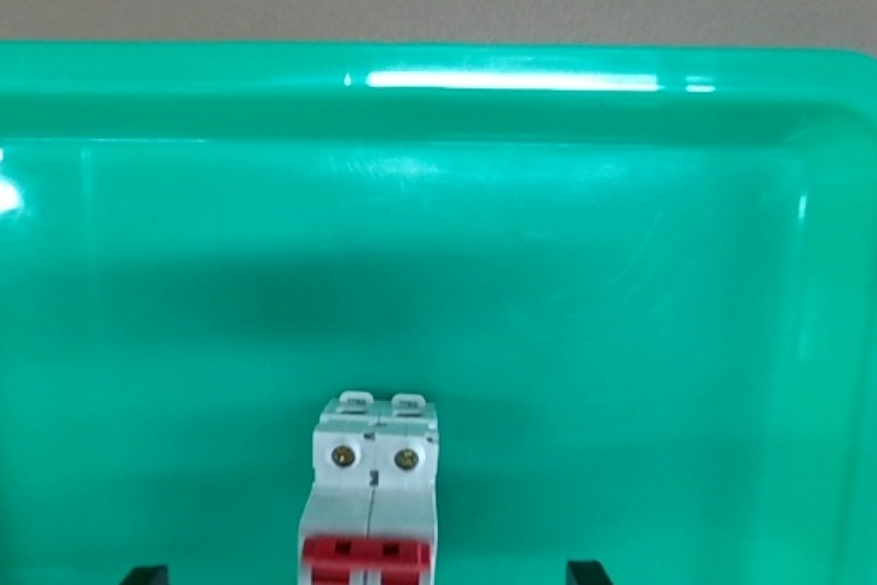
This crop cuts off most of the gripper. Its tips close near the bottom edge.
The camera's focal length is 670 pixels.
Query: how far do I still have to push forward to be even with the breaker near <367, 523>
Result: 1.0 centimetres.
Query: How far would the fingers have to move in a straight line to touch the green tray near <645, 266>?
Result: 13.1 centimetres.
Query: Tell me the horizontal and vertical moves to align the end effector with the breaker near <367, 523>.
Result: Left 0.1 centimetres and up 0.9 centimetres.
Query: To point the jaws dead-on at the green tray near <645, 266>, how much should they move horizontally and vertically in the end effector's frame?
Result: Right 8.7 centimetres and up 7.4 centimetres.
